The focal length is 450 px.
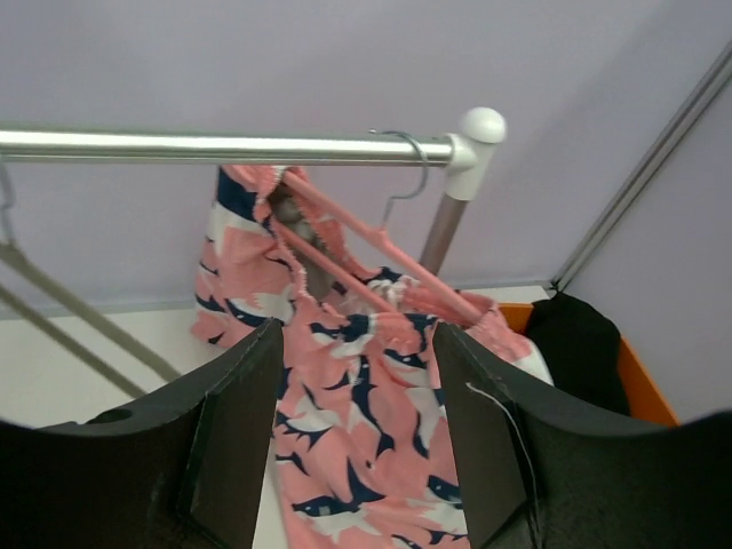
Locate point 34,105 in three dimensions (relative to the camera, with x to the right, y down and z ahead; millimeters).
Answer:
(-365, -190, 484)

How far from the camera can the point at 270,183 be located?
362 millimetres

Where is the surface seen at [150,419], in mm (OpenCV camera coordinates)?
(-35, 22, 71)

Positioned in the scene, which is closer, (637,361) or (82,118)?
(82,118)

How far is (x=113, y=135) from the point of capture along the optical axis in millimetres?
226

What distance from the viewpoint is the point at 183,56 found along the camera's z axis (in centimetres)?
48.8

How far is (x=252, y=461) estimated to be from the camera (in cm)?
11.0

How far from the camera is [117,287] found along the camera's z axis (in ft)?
2.321

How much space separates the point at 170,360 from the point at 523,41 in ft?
2.220

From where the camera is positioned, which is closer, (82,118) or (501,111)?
(82,118)

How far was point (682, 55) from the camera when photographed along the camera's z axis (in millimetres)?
673

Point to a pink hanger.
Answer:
(378, 246)

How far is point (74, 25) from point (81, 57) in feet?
0.101

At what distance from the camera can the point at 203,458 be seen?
0.076m

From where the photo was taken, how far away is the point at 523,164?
2.466 ft

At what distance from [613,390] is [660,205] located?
1.274ft

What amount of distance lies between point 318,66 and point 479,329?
0.396 m

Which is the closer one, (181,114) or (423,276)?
(423,276)
